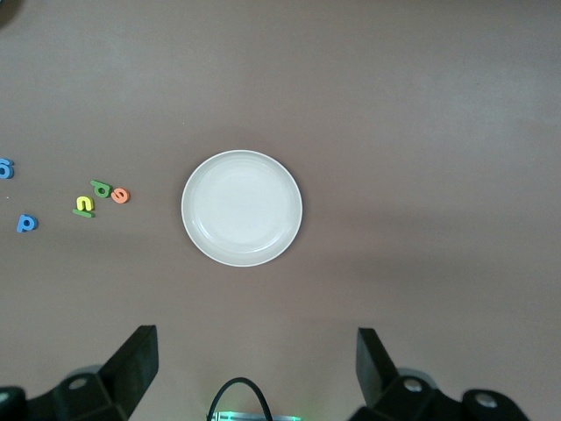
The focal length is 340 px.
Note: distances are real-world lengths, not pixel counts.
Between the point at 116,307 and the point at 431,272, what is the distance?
58.6 centimetres

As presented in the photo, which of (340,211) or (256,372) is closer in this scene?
(340,211)

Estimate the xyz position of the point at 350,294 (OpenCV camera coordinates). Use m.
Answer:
(0.125, 0.152, 0.626)

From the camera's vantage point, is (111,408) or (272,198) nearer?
(111,408)

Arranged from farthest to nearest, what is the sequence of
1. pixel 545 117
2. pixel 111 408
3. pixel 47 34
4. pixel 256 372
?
pixel 256 372
pixel 545 117
pixel 47 34
pixel 111 408

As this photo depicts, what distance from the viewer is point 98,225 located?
58.6 centimetres

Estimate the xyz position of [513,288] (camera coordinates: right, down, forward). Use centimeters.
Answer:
(43.3, 14.5, 63.1)

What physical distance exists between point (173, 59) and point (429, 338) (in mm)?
673

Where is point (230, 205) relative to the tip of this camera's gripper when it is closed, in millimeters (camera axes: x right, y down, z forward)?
(-77, -70, 414)

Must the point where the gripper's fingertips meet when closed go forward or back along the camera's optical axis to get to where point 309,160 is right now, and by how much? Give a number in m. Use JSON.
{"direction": "forward", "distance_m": 0.404}

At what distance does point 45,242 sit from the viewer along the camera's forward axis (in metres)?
0.591

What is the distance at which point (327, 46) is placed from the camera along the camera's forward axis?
525 millimetres

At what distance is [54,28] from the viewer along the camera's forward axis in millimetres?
511

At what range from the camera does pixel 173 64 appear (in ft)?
1.728

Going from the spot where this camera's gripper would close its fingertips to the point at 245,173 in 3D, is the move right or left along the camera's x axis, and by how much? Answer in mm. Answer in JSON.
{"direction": "left", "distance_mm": 50}

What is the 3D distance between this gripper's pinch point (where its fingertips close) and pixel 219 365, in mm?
560

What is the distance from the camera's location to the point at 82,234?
23.19 inches

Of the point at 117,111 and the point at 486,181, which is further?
the point at 486,181

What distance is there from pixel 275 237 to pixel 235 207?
86mm

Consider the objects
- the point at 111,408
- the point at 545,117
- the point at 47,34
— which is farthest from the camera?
the point at 545,117

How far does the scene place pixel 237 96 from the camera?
54.0 centimetres

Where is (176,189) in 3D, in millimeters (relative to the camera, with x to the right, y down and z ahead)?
(-180, -39, 574)

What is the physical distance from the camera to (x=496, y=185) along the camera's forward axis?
0.583m

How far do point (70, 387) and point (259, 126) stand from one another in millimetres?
491

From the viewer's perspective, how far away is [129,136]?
0.551 m

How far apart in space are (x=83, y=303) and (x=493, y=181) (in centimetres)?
76.7

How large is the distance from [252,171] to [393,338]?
16.45 inches
